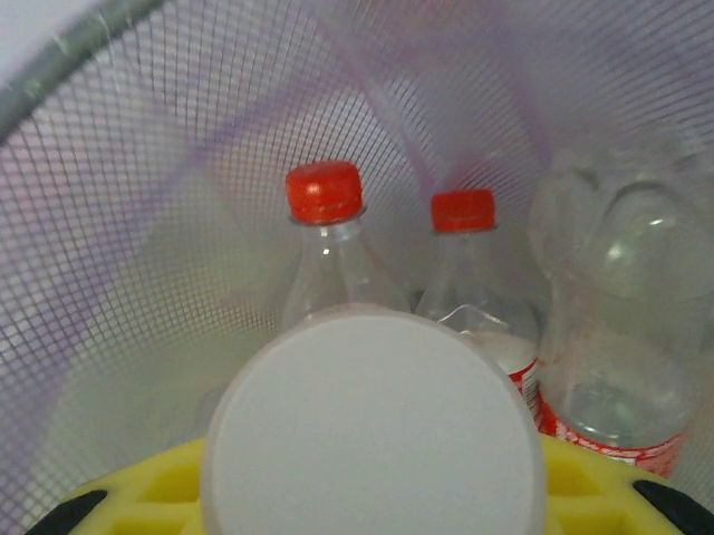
> Reading the image line by line, starting at the top like a page of text, which of the red-capped bottle at (340, 272) or the white cap at (370, 424) comes earlier?
the red-capped bottle
> If the white cap at (370, 424) and the red-capped bottle at (340, 272) were towed in a line straight toward the camera, would the white cap at (370, 424) be in front?
yes
> Cropping slivers off the image's lower edge, which object is lost sooner, the white cap at (370, 424) or the red-capped bottle at (340, 272)?
the white cap
